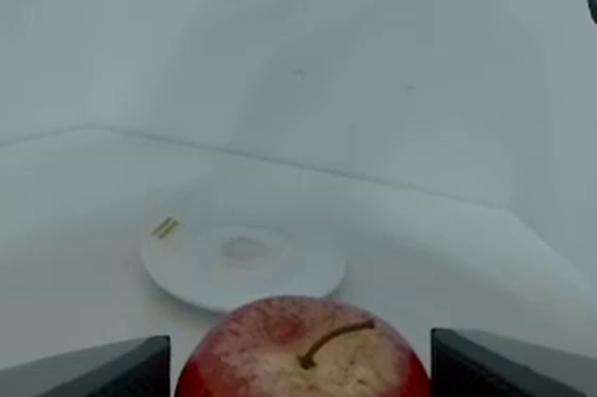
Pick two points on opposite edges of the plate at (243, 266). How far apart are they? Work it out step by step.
Actual size ≈ 15.5 cm
Edge pixels: (142, 261), (343, 279)
Size in the image = √((343 - 142)² + (279 - 261)²) = 202 px
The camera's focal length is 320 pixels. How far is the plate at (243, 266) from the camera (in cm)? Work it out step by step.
Distance = focal length · actual size / size in the image = 320 · 15.5 / 202 = 24.6 cm
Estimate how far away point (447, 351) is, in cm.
8.9
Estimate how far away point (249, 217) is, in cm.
33.8
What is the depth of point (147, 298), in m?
0.200
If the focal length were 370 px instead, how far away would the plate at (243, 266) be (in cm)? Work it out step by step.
Distance = focal length · actual size / size in the image = 370 · 15.5 / 202 = 28.4 cm
